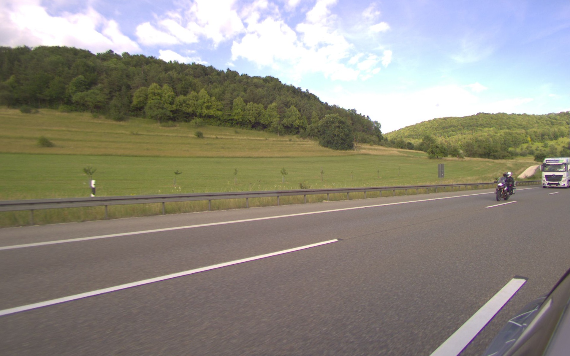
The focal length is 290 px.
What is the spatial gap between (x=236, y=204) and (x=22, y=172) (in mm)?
43100

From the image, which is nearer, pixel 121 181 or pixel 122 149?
pixel 121 181

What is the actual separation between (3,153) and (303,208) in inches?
2879

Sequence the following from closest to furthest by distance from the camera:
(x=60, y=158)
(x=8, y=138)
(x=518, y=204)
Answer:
(x=518, y=204) < (x=60, y=158) < (x=8, y=138)

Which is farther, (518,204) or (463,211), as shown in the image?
(518,204)

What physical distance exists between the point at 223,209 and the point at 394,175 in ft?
228

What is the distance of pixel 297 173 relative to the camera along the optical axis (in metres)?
68.8

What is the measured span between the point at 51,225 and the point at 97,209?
2.99 metres

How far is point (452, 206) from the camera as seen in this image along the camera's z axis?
46.4 feet

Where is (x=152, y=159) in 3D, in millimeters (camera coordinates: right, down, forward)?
(-30982, -3524, 70719)

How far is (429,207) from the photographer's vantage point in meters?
13.6

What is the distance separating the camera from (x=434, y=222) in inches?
366

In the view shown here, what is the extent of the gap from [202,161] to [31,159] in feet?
110

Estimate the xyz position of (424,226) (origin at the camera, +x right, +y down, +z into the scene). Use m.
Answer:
(4.17, 1.45, 8.57)

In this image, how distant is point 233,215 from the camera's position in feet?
35.5

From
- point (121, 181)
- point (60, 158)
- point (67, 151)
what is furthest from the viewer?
point (67, 151)

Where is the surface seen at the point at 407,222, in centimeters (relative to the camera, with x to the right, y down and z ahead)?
(398, 145, 927)

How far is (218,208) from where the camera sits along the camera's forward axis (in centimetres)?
1416

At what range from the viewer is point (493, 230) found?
795cm

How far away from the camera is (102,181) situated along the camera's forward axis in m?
39.0

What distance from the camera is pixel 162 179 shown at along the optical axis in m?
45.6

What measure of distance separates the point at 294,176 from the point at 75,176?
37.9m
